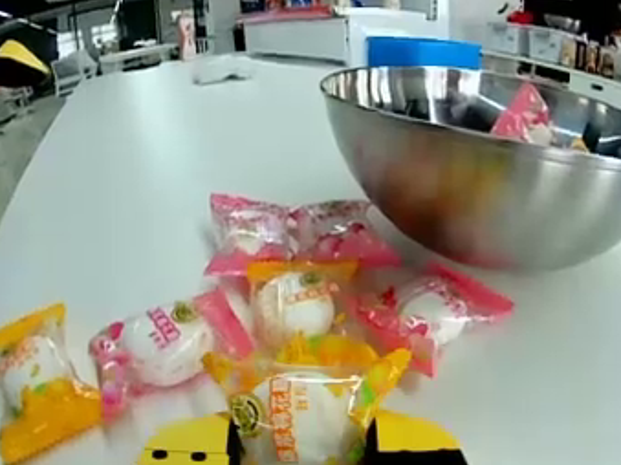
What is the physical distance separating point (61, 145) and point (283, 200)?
0.392 meters

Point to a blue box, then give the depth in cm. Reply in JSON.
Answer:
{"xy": [422, 52], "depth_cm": 81.1}

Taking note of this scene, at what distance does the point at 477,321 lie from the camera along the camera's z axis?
0.507 ft

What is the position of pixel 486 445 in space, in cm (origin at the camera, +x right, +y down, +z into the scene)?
(6.1, 7.3, 10.8)

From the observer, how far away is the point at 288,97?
0.599m

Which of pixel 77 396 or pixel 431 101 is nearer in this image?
pixel 77 396

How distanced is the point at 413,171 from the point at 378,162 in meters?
0.019

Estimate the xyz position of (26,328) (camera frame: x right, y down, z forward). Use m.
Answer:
(-0.125, 0.043, 0.134)

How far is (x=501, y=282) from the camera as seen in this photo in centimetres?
18.5

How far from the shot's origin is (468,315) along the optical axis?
149mm

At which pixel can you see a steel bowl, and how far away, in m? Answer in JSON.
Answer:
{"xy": [479, 200], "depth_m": 0.125}

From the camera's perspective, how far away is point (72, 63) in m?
4.432

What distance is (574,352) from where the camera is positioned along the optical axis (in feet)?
0.454

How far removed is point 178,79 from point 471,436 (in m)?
1.026

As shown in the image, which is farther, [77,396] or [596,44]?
[596,44]

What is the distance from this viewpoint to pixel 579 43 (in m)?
1.743

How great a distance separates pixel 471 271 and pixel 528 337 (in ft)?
0.164

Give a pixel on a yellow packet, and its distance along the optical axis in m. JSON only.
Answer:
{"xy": [299, 414], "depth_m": 0.092}

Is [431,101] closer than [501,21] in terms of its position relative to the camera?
Yes

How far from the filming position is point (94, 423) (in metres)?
0.113
